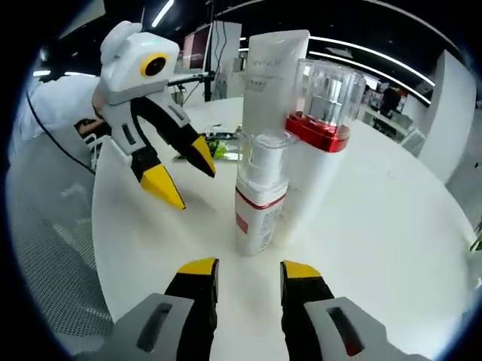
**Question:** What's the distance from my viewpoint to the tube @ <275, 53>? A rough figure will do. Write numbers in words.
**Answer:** Three inches.

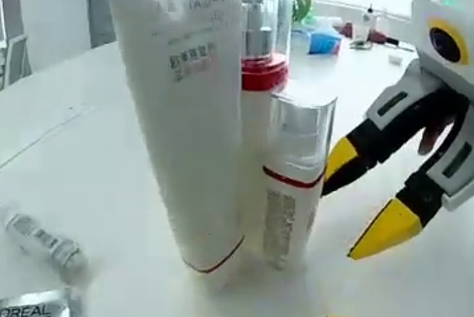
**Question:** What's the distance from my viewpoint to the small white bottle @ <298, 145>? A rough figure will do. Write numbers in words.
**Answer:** Five inches.

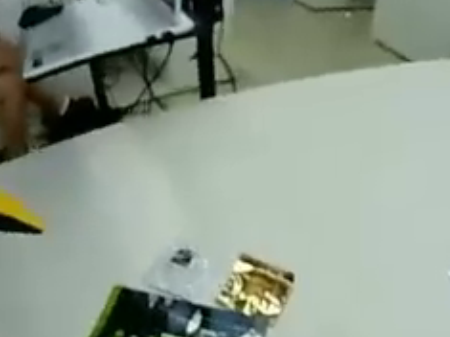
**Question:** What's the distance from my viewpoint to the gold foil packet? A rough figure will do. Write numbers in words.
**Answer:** Sixteen inches.

